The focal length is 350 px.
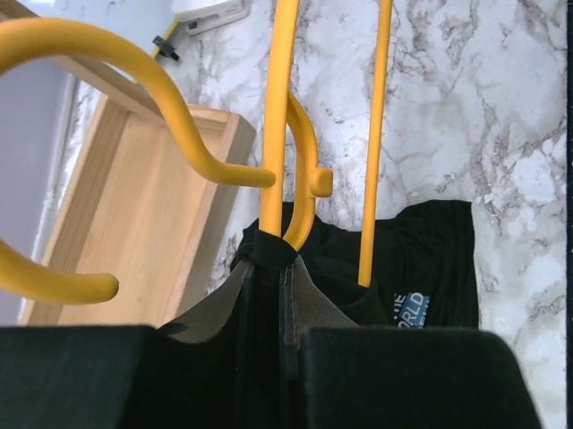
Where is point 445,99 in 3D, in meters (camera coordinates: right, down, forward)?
(0.186, -0.143, 0.416)

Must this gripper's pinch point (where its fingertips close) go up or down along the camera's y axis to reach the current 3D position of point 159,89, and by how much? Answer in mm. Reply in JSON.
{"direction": "up", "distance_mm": 51}

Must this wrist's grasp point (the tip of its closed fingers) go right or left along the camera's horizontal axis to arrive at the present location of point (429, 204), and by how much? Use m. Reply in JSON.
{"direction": "right", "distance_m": 0.165}

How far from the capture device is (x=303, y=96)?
1.543ft

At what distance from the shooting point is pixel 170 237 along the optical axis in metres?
0.492

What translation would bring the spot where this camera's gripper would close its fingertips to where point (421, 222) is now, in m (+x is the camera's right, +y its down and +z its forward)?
(0.149, -0.014, 0.229)

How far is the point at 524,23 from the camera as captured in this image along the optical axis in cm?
40.3

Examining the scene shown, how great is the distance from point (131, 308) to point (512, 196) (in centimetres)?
50.5

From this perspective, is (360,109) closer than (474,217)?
No

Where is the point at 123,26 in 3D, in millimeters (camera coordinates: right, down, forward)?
(-243, -282, 506)

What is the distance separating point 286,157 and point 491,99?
253 mm

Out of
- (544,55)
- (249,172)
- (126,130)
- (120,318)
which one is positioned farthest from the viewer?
(126,130)

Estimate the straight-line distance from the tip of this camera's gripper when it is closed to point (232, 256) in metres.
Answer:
0.325

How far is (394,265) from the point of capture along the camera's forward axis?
365mm

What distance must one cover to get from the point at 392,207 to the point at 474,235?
9.4cm

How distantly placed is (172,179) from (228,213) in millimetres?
107

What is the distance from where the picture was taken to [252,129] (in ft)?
1.536

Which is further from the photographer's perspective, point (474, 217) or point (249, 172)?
point (474, 217)

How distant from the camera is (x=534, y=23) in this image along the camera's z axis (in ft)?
1.311

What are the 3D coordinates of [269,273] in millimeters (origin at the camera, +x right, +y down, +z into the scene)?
(-7, 18, 117)

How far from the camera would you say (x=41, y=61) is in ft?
1.884

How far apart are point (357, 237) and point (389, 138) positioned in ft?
0.430

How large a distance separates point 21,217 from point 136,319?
273 millimetres

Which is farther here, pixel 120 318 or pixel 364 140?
pixel 120 318

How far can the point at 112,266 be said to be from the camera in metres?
0.514

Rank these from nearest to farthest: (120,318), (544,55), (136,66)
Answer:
(136,66)
(544,55)
(120,318)

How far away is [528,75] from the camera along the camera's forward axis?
0.393m
